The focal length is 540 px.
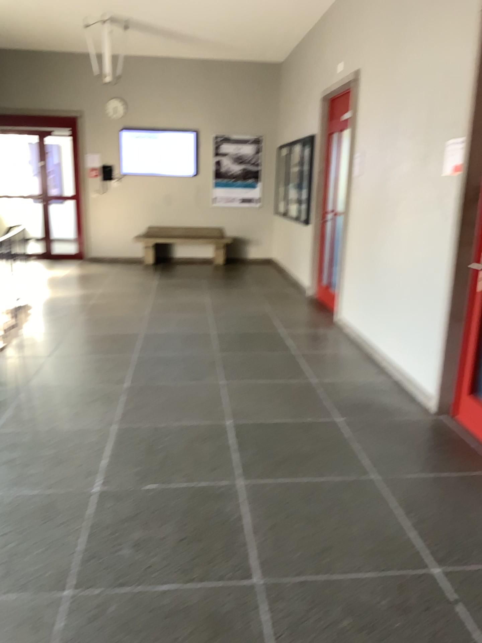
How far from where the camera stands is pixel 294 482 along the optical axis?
8.75ft

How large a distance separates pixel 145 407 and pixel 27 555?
146 cm

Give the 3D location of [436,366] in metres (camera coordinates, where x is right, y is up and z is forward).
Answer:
(1.24, -0.30, 3.42)

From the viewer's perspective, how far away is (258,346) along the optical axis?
4.86 meters

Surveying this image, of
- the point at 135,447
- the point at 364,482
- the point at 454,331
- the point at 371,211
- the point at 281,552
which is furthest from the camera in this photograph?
the point at 371,211

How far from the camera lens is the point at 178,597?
191 cm

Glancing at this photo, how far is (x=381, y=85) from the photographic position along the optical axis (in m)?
4.39

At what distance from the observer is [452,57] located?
3.26m

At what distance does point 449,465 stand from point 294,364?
5.70 ft

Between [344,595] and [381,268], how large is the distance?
9.65 feet

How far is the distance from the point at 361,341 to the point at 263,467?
2360 mm

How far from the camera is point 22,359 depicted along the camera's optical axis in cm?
437

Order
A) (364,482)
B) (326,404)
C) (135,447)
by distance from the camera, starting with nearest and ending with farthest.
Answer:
(364,482) → (135,447) → (326,404)

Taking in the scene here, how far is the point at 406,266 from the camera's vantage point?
154 inches

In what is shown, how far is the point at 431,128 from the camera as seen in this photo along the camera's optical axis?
11.5 ft

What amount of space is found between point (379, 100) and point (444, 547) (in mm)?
3546

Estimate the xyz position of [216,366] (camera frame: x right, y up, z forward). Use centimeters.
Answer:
(-21, -38, 433)

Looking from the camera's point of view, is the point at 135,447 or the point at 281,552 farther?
the point at 135,447

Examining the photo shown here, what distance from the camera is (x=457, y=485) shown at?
2691mm

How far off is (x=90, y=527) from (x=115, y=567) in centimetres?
29

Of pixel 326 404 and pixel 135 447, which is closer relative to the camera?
pixel 135 447

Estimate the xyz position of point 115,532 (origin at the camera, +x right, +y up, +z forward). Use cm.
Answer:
(-53, -89, 226)

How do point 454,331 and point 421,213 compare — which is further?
point 421,213
